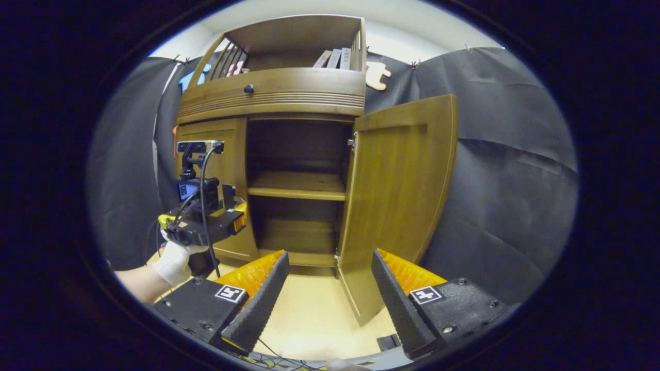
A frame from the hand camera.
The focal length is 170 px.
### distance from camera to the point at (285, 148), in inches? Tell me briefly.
The z-distance from the camera to the point at (285, 148) is 26.5 inches.

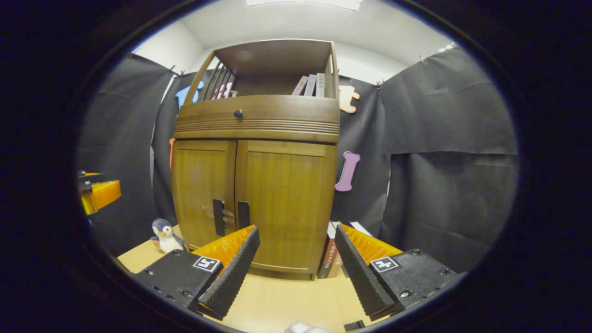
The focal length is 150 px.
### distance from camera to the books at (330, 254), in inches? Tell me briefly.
The z-distance from the camera to the books at (330, 254) is 17.2 inches.

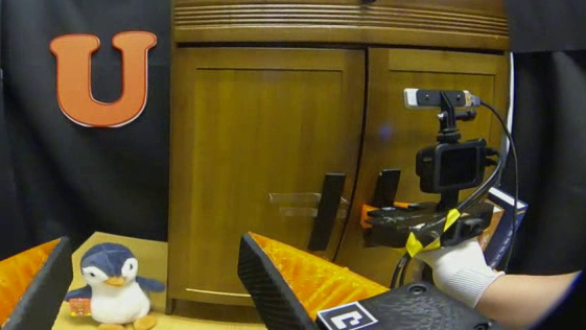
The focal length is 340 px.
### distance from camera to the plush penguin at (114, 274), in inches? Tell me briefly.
The z-distance from the camera to the plush penguin at (114, 274) is 18.6 inches.

